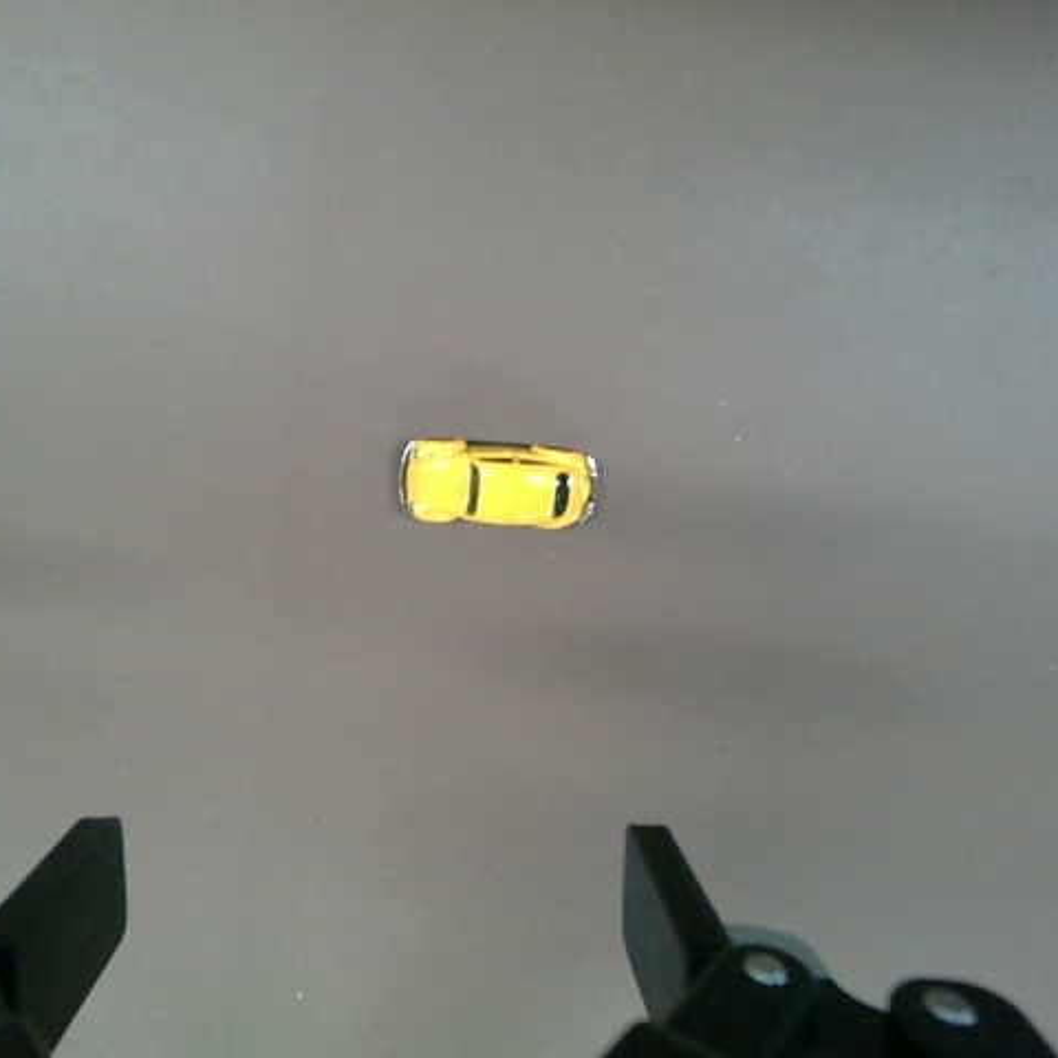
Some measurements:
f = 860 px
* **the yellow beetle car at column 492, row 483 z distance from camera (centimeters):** 47
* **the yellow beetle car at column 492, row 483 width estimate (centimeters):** 5
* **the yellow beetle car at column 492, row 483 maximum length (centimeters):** 11
